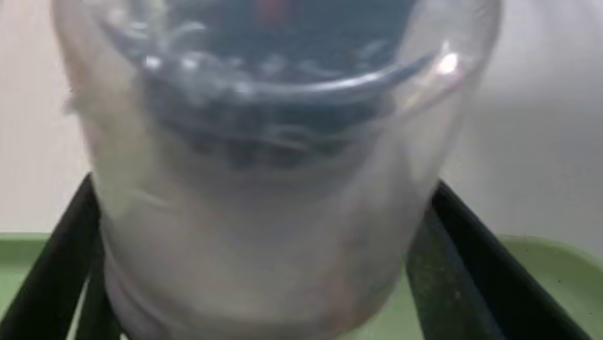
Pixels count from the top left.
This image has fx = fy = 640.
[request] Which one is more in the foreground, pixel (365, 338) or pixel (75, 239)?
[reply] pixel (75, 239)
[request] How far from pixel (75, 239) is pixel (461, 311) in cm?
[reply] 6
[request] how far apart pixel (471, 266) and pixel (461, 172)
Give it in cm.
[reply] 13
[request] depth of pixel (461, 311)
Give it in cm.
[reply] 10
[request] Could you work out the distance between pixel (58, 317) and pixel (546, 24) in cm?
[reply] 25
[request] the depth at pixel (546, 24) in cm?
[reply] 29
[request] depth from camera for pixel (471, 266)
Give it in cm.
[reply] 11
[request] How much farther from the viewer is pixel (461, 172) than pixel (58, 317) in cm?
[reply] 14
